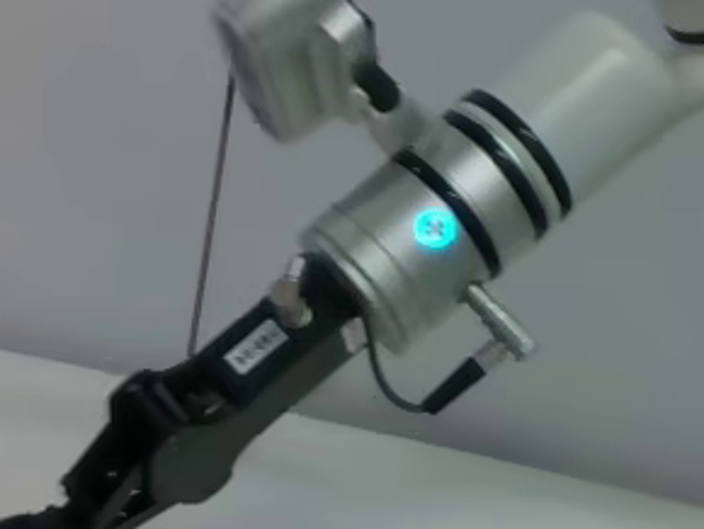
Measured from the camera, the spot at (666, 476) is 83 centimetres away.
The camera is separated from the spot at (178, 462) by 50 centimetres.
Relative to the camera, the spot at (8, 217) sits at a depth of 87 centimetres.
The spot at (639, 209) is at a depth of 81 centimetres.
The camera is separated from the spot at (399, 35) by 82 centimetres.
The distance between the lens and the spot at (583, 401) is 83 centimetres.
